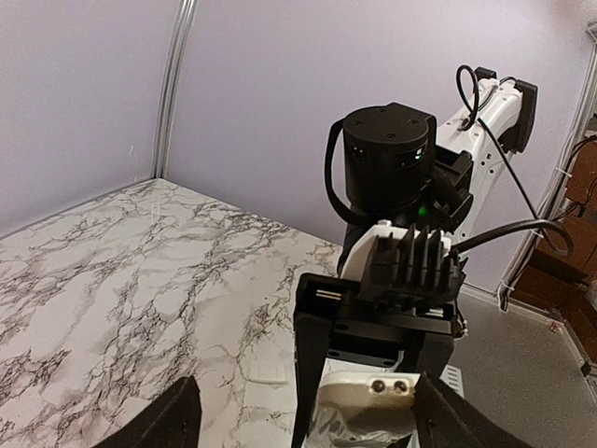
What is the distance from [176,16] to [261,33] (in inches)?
10.43

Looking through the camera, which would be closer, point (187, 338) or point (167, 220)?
point (187, 338)

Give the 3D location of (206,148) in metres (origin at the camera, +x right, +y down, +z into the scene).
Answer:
(-0.267, -0.224, 0.816)

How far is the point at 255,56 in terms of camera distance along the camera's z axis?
0.694 metres

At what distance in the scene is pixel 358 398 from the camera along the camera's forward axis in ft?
0.319

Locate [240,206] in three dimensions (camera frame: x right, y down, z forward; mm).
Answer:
(-173, -65, 841)

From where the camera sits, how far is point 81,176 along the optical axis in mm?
605

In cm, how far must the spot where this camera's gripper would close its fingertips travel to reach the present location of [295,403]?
29.0

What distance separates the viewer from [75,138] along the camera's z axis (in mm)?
552

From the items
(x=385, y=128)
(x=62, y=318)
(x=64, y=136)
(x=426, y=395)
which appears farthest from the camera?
(x=64, y=136)

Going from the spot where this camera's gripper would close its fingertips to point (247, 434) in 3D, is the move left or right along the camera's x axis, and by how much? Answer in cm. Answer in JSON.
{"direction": "left", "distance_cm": 6.2}

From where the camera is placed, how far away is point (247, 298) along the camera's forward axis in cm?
49.4

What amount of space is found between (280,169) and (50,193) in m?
0.554

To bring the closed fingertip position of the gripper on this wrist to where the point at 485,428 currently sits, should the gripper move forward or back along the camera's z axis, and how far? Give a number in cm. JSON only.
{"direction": "back", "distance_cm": 3.7}

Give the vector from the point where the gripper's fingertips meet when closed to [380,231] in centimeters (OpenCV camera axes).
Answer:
(2.8, -5.3, 2.6)

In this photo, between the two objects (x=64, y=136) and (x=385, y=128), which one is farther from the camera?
(x=64, y=136)

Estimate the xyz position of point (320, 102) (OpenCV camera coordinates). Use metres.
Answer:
(0.037, -0.298, 0.691)

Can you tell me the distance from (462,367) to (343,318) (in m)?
0.411

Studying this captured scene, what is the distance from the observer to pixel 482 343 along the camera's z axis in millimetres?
521

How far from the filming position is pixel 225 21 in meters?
0.680

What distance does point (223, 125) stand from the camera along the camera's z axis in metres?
0.779

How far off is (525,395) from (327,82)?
2.477ft

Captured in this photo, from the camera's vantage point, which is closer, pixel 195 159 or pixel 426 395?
pixel 426 395

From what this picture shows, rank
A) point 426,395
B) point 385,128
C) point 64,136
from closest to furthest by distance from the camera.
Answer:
point 426,395
point 385,128
point 64,136

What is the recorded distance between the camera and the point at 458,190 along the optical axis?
261 mm

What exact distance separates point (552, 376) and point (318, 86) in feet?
2.674

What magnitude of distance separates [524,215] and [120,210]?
3.080 ft
